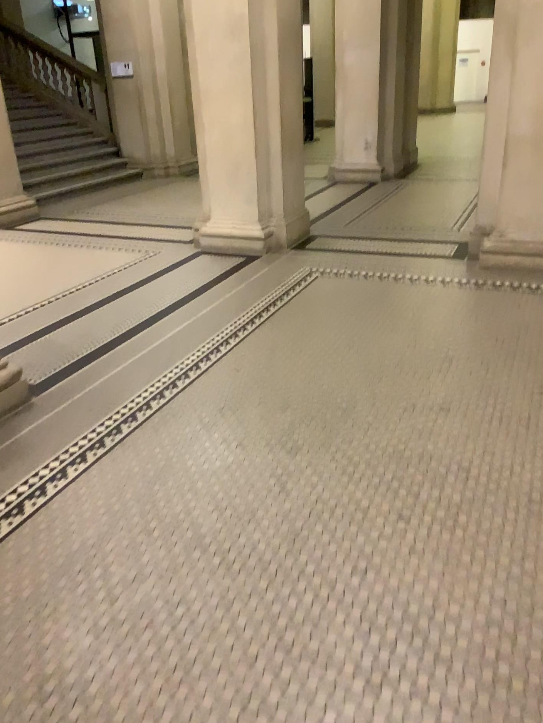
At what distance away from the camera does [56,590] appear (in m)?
2.02

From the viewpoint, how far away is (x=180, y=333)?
4.02 metres

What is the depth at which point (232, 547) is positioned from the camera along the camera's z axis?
2.17 metres

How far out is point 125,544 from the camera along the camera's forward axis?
2.21m

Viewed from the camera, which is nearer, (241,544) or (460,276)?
(241,544)

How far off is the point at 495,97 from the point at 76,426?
3840mm

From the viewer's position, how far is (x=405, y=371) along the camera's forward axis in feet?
11.1

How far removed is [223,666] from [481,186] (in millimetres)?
4315

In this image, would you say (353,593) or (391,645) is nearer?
(391,645)

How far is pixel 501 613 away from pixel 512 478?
2.37 feet

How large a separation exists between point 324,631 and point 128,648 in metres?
0.58

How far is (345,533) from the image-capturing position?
87.1 inches

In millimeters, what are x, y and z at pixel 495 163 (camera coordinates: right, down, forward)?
(1744, -1543, 4761)

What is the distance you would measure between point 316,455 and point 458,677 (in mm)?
1153

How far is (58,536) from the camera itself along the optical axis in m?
2.27

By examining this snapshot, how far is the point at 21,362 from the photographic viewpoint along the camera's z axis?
12.0ft

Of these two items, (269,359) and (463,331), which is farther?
(463,331)

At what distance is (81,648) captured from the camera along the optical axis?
5.93 feet

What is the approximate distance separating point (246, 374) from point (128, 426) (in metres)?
0.77

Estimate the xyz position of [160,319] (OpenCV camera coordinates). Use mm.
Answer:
(-778, -294, 4270)

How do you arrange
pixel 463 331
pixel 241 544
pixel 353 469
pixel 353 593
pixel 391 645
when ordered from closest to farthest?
pixel 391 645, pixel 353 593, pixel 241 544, pixel 353 469, pixel 463 331

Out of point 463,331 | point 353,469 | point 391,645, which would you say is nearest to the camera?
point 391,645

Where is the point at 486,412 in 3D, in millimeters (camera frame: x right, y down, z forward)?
(1032, 242, 2944)
